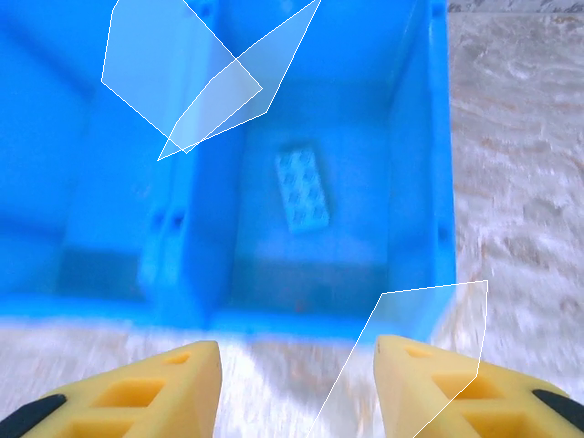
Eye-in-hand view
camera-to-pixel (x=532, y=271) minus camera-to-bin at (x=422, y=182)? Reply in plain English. The depth gap between the bin at (x=422, y=182) and the farther pixel (x=532, y=271) is 75 millimeters.
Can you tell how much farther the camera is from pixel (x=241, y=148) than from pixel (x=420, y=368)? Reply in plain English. The difference in camera distance, pixel (x=241, y=148) minus pixel (x=420, y=368), is 228 millimeters.
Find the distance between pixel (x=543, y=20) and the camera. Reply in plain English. The camera depth at pixel (x=543, y=20) is 329 millimeters.
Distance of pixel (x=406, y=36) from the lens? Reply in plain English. The camera is separated from pixel (x=406, y=36) by 256 millimeters.
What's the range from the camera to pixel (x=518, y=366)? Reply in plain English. The camera is separated from pixel (x=518, y=366) by 269 millimeters.
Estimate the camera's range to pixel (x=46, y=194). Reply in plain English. The distance between the lens and pixel (x=46, y=194) is 286 millimeters.
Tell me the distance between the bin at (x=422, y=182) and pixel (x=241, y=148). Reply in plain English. Measured in 3D, the distance from the bin at (x=422, y=182) to pixel (x=241, y=148) is 155 millimeters.
